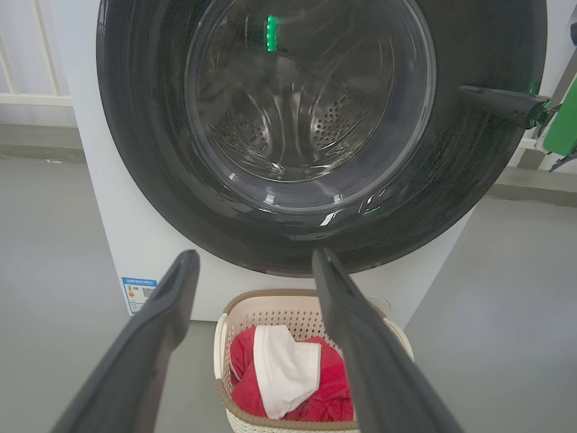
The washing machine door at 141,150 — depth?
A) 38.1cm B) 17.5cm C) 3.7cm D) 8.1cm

A

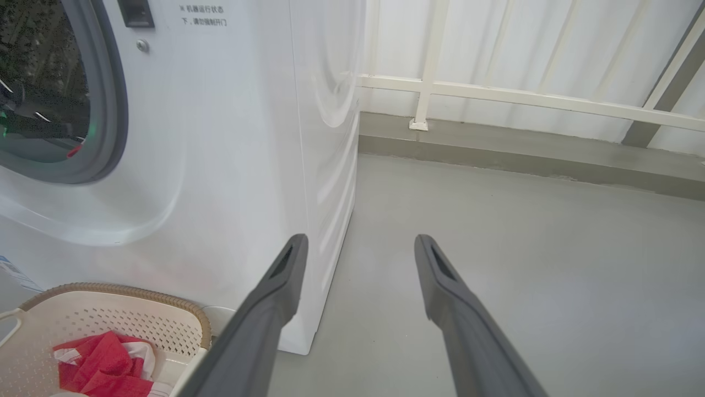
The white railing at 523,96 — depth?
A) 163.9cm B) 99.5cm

B

